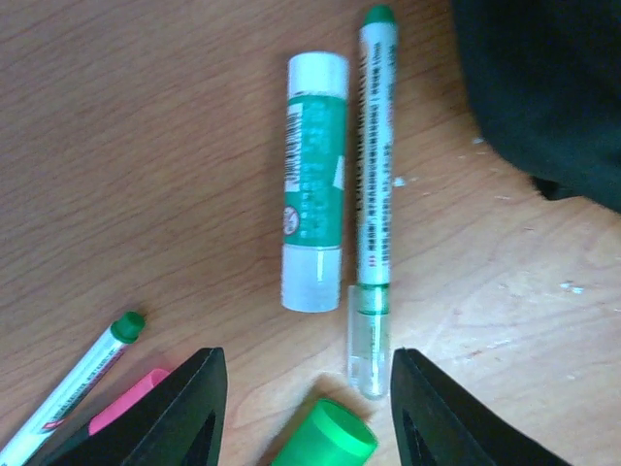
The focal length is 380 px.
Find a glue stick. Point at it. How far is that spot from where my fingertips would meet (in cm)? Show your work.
Where the fingertips would meet: at (309, 371), depth: about 9.5 cm
Glue stick: at (313, 209), depth: about 12.2 cm
Forward = object depth - fingertip depth = 12.2 - 9.5 = 2.7 cm
Right of the fingertips: about 0.2 cm
Down from the fingertips: about -4.3 cm
Distance = sqrt(forward^2 + right^2 + down^2) = sqrt(2.7^2 + 0.2^2 + (-4.3)^2) = 5.1 cm
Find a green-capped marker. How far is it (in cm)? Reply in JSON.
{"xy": [374, 195], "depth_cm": 12.7}
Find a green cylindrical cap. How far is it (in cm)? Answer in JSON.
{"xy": [326, 437], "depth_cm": 13.0}
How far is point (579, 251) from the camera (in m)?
0.136
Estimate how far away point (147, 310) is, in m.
0.146
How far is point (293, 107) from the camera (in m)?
0.121
